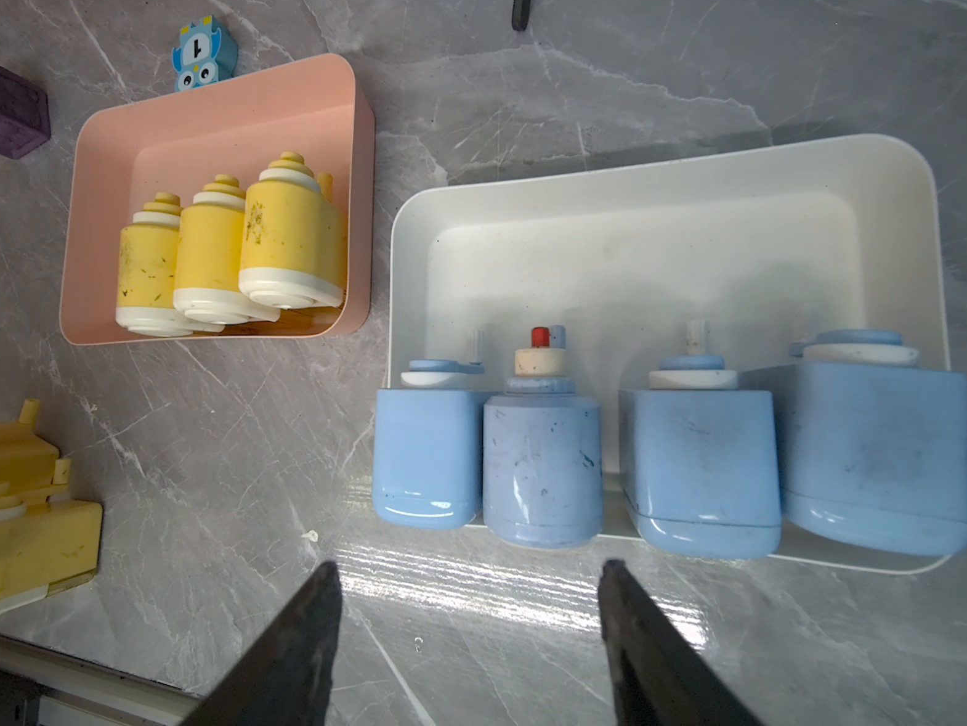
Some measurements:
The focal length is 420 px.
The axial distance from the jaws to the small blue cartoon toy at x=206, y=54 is 35.6 cm.
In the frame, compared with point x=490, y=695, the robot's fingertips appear higher.
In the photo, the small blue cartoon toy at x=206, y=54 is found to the left of the gripper.
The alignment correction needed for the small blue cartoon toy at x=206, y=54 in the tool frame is 22.9 cm to the left and 13.9 cm up.
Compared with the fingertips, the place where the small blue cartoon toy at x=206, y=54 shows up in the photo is higher.
